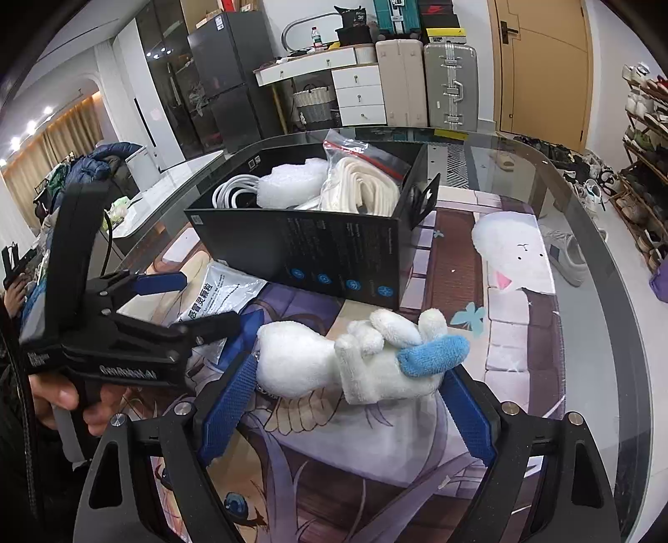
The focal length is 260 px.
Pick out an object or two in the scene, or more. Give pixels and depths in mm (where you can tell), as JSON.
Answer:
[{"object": "box", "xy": [326, 251], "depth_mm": 152}, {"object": "glass table", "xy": [593, 234]}, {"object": "shoe rack", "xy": [643, 159]}, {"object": "pouch", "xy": [221, 293], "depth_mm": 201}, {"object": "printed mat", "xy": [518, 293], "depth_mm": 163}]

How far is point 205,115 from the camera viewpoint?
1.84m

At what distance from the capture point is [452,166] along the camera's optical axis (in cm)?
32.6

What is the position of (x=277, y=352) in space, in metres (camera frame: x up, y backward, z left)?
(-0.029, -0.111, 0.031)

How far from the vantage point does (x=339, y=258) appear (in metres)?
0.15

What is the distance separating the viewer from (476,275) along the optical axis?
0.18 metres

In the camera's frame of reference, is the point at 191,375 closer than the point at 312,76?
Yes

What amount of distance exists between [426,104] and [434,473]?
1.92 meters

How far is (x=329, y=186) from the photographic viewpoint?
16.3cm

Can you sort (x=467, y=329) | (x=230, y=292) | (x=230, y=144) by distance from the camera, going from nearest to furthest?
(x=467, y=329), (x=230, y=292), (x=230, y=144)

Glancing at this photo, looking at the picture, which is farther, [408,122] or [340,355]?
[408,122]

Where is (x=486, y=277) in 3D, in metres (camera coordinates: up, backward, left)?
(0.009, -0.177, -0.108)

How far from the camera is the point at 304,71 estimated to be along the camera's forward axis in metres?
1.37

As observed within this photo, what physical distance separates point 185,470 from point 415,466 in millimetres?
111

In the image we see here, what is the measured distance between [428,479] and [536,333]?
0.12m

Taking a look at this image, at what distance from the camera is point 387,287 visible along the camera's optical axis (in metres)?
0.16

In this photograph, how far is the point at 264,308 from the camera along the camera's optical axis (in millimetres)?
193

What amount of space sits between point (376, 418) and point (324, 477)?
45 mm
